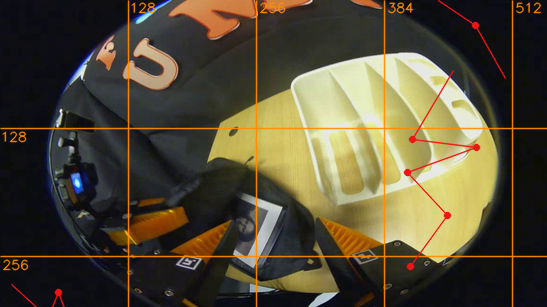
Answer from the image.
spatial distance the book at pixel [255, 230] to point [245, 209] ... 0.065 meters
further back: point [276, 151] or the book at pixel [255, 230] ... point [276, 151]
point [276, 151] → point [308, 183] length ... 0.163 meters
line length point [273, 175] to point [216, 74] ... 0.481 meters
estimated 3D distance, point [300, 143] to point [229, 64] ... 0.411 meters
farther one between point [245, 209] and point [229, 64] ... point [229, 64]
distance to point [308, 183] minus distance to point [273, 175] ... -0.070 meters
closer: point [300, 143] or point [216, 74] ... point [300, 143]
